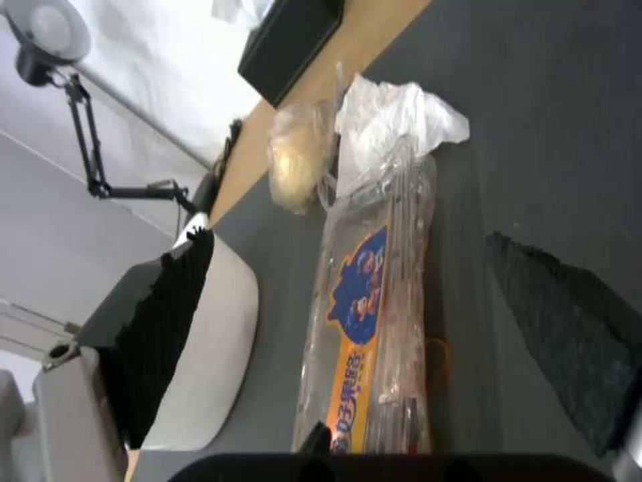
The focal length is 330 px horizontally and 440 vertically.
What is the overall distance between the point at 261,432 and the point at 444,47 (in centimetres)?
31.7

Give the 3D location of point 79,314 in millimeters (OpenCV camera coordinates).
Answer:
(-731, 169, 969)

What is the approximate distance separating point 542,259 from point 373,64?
1.126ft

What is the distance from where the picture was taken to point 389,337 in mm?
183

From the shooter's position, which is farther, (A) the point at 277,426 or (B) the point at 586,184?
(A) the point at 277,426

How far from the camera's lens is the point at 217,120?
925mm

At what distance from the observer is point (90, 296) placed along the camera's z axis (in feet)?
3.321

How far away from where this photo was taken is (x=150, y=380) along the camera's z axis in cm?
8.0

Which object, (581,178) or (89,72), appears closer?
(581,178)

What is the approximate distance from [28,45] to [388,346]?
77.5 centimetres

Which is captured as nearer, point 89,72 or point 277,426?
point 277,426

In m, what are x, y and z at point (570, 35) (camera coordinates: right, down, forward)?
(0.156, -0.097, 0.203)

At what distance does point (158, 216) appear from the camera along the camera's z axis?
1250mm

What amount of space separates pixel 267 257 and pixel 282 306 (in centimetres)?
9.1

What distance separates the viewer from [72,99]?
698 mm

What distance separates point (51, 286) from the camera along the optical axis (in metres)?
0.951

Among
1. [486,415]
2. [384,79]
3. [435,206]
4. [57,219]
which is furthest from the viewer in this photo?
[57,219]

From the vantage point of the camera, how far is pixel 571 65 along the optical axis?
196 mm

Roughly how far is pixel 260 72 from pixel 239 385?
0.458m

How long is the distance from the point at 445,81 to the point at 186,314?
26.2cm

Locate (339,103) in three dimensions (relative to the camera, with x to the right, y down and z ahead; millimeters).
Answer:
(20, -122, 389)

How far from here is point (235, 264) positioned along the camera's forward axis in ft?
1.327

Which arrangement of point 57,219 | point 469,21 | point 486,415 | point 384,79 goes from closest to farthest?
point 486,415, point 469,21, point 384,79, point 57,219
